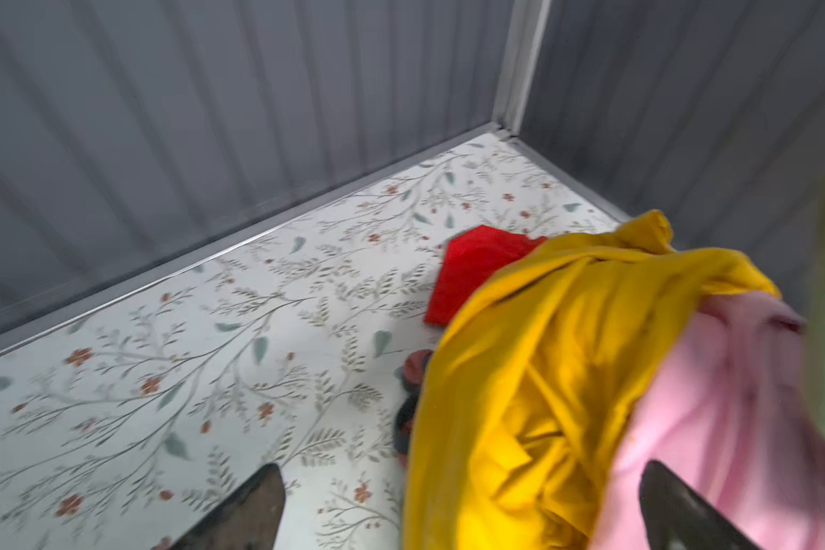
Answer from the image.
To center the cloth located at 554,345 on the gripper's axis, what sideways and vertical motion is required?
right 6.6cm; down 5.9cm
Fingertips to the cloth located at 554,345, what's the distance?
16.1cm
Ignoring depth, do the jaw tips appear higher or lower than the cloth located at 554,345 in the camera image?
lower
